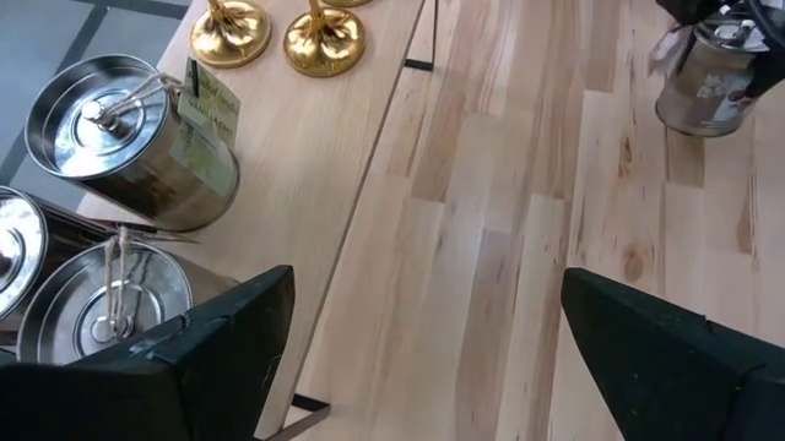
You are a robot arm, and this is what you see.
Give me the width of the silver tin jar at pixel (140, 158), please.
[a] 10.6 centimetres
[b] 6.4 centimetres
b
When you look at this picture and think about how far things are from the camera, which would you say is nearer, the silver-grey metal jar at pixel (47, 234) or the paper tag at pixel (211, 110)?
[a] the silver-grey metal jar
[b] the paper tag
a
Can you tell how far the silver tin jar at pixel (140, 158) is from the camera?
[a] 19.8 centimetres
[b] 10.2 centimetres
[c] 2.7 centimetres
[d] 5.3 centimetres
a
